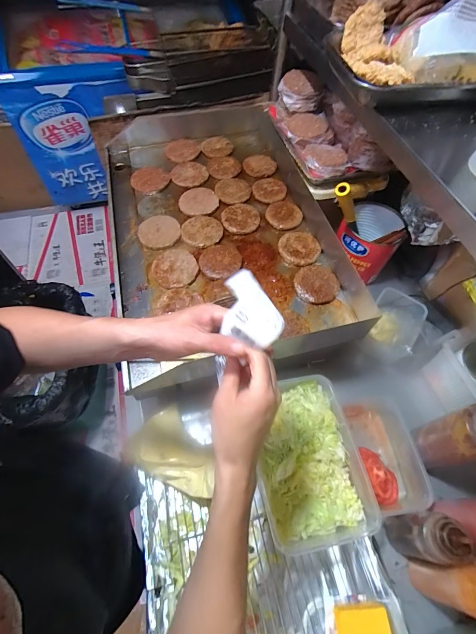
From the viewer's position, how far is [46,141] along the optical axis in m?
1.40

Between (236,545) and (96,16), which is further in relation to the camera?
(96,16)

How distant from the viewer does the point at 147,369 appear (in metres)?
0.60

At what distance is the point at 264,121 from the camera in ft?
2.92

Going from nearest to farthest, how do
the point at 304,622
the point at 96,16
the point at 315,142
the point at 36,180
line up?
the point at 304,622, the point at 315,142, the point at 96,16, the point at 36,180

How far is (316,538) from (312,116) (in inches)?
36.23

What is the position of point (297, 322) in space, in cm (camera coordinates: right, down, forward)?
(11.8, 0.9, 64.2)

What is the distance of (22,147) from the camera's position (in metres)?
1.43

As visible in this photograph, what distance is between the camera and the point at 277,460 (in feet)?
1.98

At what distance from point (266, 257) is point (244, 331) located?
0.41 metres

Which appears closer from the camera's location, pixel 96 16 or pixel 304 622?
pixel 304 622

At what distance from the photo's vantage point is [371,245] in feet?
2.51

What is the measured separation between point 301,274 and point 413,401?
407 mm

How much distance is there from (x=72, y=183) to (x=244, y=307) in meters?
1.67

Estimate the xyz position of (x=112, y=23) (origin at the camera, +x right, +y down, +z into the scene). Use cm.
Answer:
(-52.8, -124.6, 126.8)

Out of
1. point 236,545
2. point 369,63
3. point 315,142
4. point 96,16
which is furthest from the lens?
point 96,16

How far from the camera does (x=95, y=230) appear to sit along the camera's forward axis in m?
1.76

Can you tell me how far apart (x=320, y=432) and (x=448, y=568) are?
24.9cm

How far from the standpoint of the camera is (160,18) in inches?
53.39

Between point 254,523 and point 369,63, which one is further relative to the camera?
point 254,523

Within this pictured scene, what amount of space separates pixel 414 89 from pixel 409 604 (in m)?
0.84

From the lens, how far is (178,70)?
3.041ft

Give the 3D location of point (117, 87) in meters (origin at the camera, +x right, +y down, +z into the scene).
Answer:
(-0.495, -0.954, 1.259)
